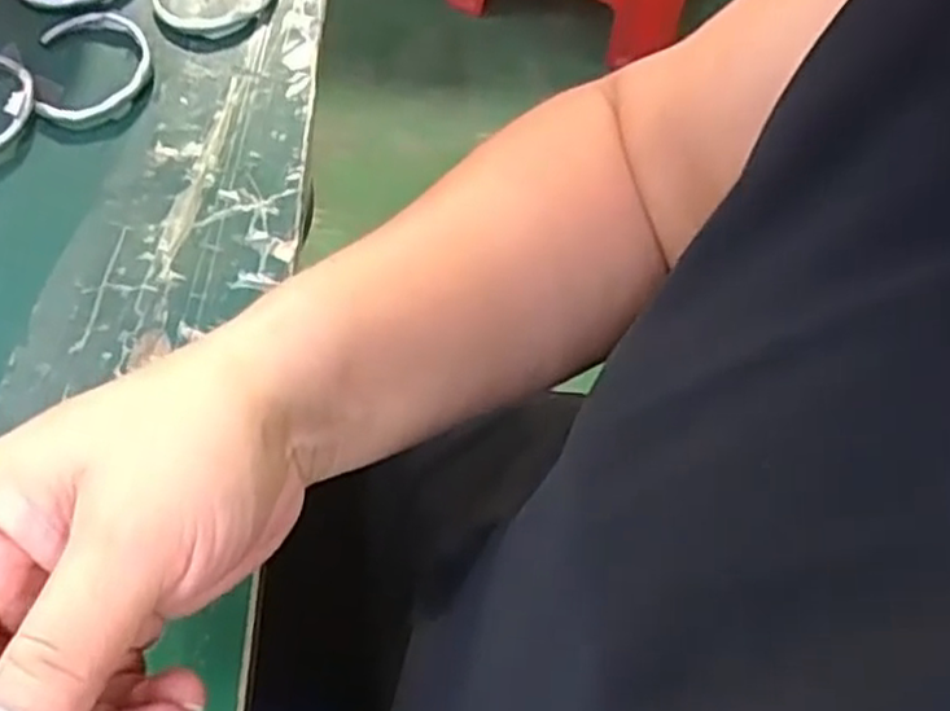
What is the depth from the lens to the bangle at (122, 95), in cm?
41.3
